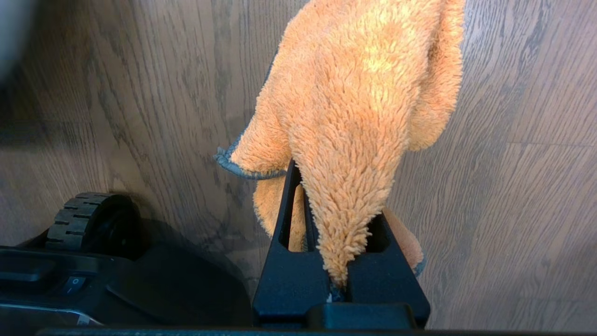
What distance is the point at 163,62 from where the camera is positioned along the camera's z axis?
1.321ft

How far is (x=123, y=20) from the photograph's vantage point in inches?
15.09

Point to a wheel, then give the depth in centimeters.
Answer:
[93, 224], 41.6 centimeters

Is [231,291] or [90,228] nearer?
[90,228]

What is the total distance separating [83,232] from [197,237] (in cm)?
17.3

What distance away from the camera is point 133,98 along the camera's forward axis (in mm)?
428

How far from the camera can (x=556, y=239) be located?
449 mm

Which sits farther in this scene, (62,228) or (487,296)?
(487,296)

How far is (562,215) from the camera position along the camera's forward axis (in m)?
0.432

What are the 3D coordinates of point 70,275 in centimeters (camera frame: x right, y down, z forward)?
(-27.2, 12.3, 34.4)

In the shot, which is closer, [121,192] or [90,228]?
[90,228]

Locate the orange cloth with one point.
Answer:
(354, 102)

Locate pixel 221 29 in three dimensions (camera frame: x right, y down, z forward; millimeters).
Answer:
(-102, -180, 378)

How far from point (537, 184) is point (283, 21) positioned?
409 mm

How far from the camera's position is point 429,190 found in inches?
16.74

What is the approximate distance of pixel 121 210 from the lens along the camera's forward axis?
0.471 meters

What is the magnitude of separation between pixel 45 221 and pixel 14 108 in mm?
211

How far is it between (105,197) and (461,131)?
51.6 cm

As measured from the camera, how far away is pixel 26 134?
461 millimetres
